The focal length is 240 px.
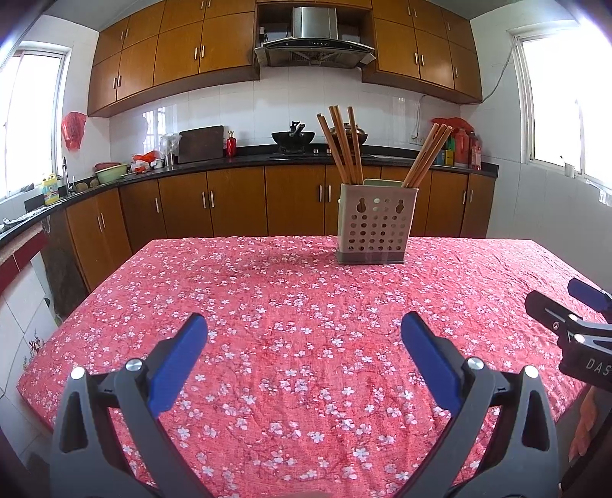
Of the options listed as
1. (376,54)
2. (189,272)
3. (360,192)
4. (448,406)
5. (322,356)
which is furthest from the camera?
(376,54)

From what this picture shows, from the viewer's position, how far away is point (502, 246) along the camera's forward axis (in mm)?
492

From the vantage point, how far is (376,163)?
1.408 metres

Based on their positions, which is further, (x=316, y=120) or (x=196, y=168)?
(x=316, y=120)

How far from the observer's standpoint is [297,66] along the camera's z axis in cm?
155.2

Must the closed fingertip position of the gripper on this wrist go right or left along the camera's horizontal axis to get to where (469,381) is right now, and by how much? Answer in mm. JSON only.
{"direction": "right", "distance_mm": 57}

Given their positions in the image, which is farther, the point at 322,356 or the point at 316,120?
the point at 316,120

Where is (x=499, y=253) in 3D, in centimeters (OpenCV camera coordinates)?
(49.9, 0.8, 45.2)

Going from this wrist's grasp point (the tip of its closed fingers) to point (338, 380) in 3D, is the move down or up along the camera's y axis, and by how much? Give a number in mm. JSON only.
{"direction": "down", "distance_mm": 89}

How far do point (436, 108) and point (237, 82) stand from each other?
1872mm

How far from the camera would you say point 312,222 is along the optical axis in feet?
5.080

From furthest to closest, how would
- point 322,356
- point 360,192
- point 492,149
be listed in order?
point 492,149
point 360,192
point 322,356

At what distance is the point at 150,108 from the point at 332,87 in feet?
5.563

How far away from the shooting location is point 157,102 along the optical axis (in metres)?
1.537

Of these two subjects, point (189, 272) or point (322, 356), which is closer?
point (322, 356)

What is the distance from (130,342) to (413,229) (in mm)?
1764

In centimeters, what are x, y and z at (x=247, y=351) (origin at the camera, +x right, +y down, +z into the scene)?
(-6.1, 10.8, 23.1)

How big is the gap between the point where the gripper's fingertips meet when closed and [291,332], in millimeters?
145

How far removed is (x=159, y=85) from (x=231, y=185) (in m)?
1.083

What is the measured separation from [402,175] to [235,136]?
1.364 meters

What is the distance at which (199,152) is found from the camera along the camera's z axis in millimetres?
1718

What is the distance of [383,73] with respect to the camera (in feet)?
4.452

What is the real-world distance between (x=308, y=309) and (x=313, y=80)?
2.007m

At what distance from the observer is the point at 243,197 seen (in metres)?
1.438

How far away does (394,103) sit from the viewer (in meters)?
1.720

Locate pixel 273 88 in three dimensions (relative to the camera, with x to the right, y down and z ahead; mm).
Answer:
(-266, -1353, 1622)

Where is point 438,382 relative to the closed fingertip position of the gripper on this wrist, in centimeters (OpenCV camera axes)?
(5.1, 1.5, -6.3)
